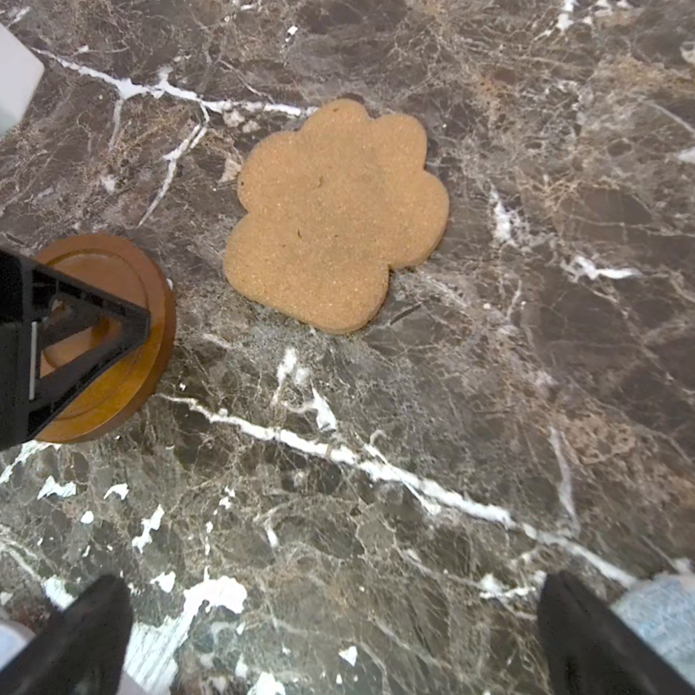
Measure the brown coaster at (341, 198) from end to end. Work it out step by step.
Real size ≈ 11.3 cm
Opposite edges: (292, 316), (378, 119)
Size in pixels = sqrt((378 - 292)^2 + (316 - 119)^2) = 215 px
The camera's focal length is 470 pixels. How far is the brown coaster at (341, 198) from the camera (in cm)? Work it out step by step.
Distance from the camera = focal length * real size / size in pixels = 470 * 11.3 / 215 = 24.7 cm
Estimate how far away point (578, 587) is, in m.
0.085
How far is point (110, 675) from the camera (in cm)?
8.7
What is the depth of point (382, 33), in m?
0.286
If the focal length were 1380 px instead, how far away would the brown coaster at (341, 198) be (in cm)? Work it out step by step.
Distance from the camera = focal length * real size / size in pixels = 1380 * 11.3 / 215 = 72.5 cm
